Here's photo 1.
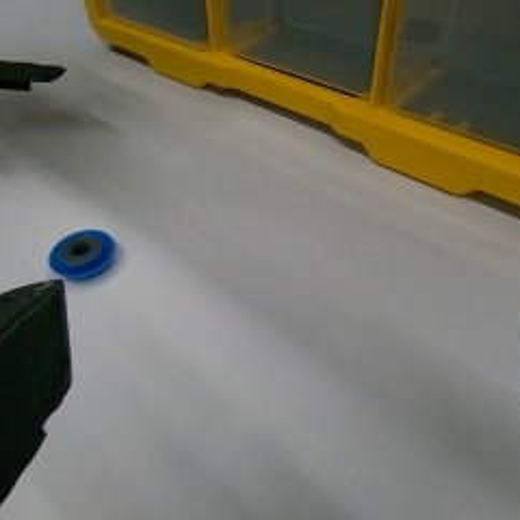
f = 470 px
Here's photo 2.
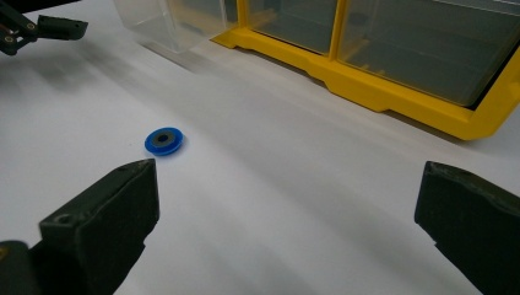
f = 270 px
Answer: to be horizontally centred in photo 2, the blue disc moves right.
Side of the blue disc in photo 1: left.
